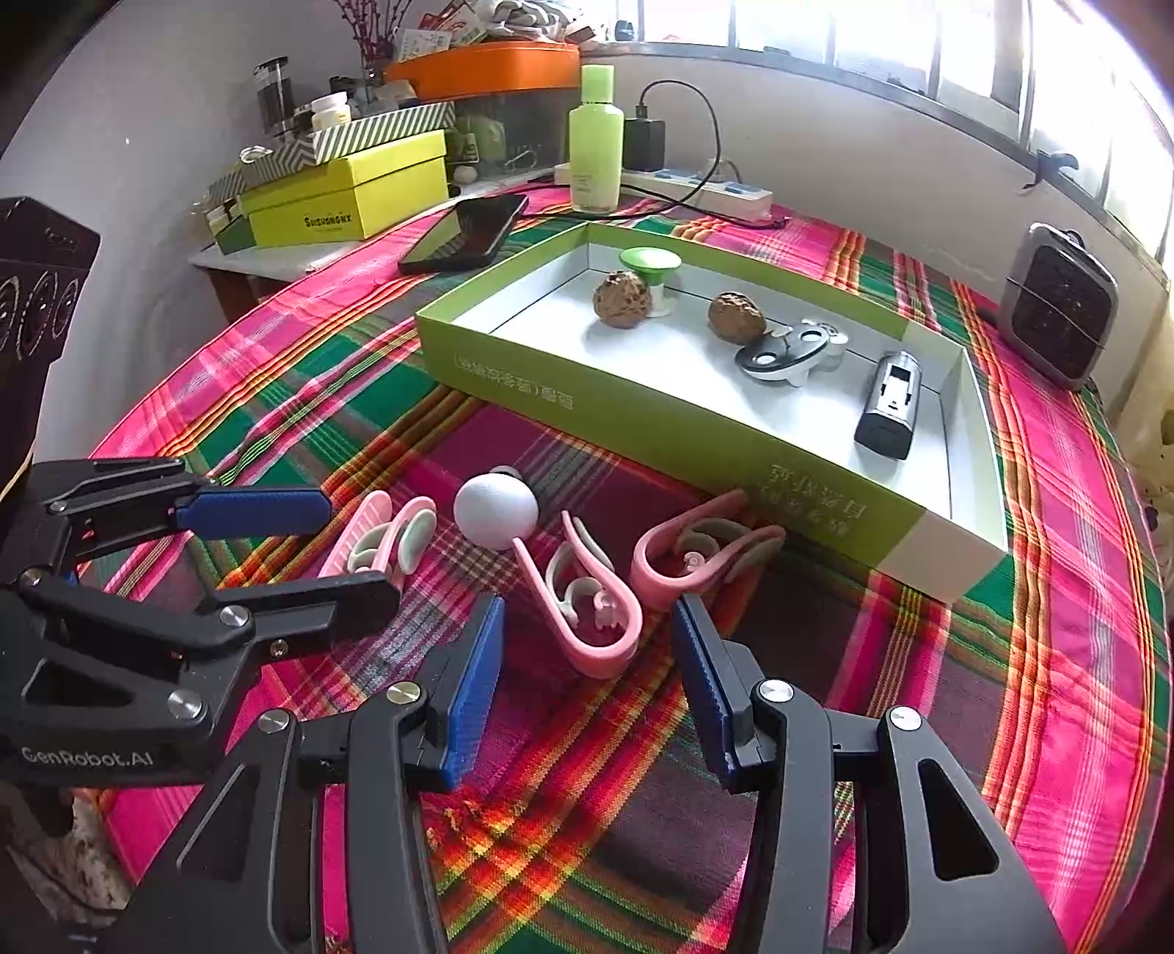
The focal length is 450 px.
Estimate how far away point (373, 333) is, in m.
0.24
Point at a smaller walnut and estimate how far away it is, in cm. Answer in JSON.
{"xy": [735, 319], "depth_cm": 20.0}
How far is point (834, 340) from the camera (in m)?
0.19
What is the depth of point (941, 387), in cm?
19.0
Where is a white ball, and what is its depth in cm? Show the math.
Location: (495, 508)
Edges: (461, 531), (529, 489)
Size in the image = √((529 - 461)² + (531 - 489)²) = 80 px
True size ≈ 2.4 cm
Distance = focal length × true size / size in the image = 450 × 2.4 / 80 = 13.5 cm
